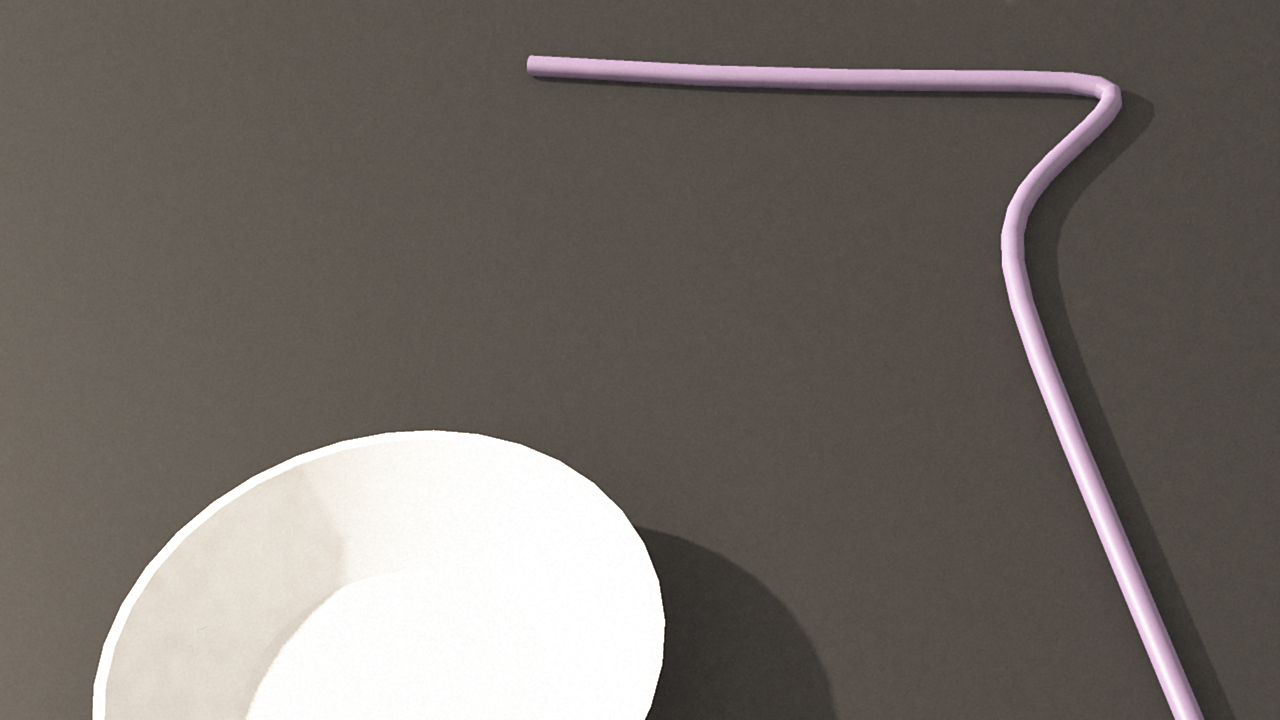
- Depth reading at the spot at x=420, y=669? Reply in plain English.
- The distance between the camera and the spot at x=420, y=669 comes out to 0.656 m.
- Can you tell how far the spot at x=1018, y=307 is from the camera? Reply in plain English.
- In camera coordinates, the spot at x=1018, y=307 has a depth of 0.707 m.
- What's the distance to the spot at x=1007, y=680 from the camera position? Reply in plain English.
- The camera is separated from the spot at x=1007, y=680 by 0.631 m.
